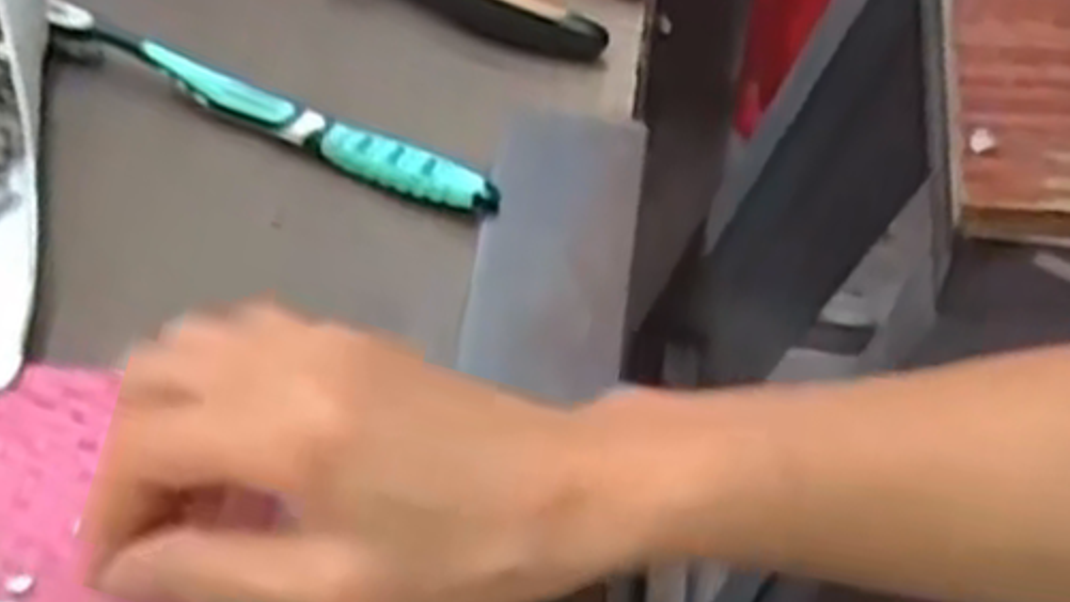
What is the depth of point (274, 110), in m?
0.517
